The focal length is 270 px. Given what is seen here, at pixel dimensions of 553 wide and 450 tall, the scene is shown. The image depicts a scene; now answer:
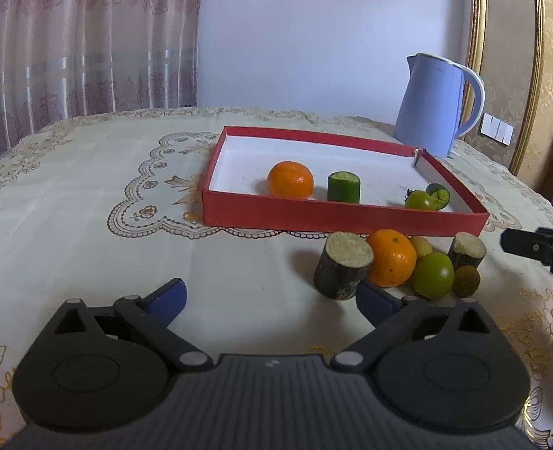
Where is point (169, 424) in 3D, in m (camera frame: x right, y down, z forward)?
(-0.021, 0.039, 0.038)

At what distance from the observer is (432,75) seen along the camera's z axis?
0.439 m

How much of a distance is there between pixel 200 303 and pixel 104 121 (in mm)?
530

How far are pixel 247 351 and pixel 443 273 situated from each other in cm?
14.4

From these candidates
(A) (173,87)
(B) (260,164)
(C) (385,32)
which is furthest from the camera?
(A) (173,87)

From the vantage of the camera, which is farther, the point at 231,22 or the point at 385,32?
the point at 231,22

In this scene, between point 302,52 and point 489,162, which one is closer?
point 489,162

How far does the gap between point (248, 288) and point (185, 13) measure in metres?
1.374

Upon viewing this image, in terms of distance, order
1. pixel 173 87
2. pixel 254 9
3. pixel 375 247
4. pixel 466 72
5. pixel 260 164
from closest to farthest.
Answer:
pixel 375 247 < pixel 260 164 < pixel 466 72 < pixel 254 9 < pixel 173 87

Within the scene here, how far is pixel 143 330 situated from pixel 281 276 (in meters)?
0.123

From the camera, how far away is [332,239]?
0.570 feet

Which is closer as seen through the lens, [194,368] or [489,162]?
[194,368]

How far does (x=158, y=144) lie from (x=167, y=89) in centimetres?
93.8

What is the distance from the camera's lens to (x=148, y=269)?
0.564 feet

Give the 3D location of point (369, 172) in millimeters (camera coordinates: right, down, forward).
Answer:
(132, -73, 355)

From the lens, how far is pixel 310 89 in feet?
3.565

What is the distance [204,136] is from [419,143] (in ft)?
1.507

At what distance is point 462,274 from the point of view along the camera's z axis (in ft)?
0.579

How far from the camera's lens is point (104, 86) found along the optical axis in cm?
70.4

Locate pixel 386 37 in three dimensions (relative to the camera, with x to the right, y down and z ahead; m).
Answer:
(0.473, -0.790, 0.848)

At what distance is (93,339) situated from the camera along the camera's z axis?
58mm

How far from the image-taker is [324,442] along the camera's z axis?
0.036 metres

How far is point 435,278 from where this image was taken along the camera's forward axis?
163 millimetres
